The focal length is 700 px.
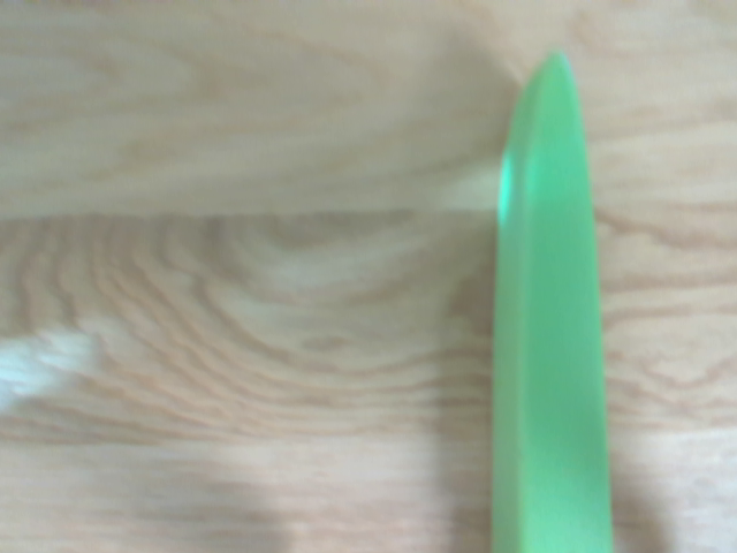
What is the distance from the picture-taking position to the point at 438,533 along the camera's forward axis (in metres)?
0.155

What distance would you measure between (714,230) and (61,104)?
154 mm

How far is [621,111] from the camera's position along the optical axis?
165 millimetres

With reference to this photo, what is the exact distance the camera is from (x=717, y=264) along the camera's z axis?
0.531ft

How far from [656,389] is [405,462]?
5.9cm

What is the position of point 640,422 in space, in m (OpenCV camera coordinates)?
(0.061, 0.034, 0.158)

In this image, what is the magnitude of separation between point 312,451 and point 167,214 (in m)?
0.063

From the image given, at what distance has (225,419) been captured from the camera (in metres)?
0.157

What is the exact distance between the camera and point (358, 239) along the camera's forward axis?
16.1cm

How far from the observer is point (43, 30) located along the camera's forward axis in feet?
0.542

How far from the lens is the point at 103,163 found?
0.162 m

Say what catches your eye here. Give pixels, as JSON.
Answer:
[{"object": "green-covered blade", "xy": [549, 324]}]

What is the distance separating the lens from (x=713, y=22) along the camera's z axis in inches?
6.60

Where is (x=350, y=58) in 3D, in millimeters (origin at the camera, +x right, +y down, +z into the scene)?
(-5, -50, 165)

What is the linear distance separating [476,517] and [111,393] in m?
0.086
